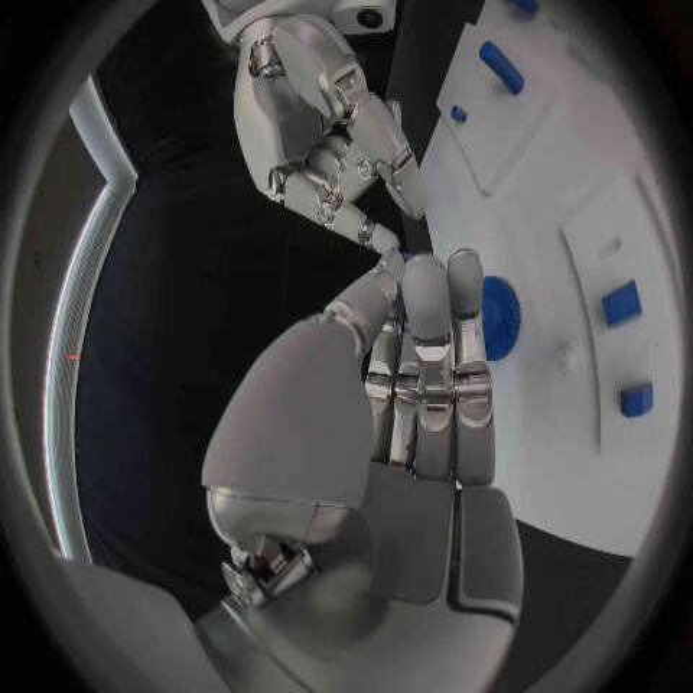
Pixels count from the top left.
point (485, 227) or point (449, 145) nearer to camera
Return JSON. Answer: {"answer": "point (485, 227)"}
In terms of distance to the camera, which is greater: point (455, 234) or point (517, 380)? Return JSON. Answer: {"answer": "point (455, 234)"}
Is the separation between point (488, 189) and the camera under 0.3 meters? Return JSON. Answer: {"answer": true}
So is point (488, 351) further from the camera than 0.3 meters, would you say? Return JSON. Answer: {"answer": false}
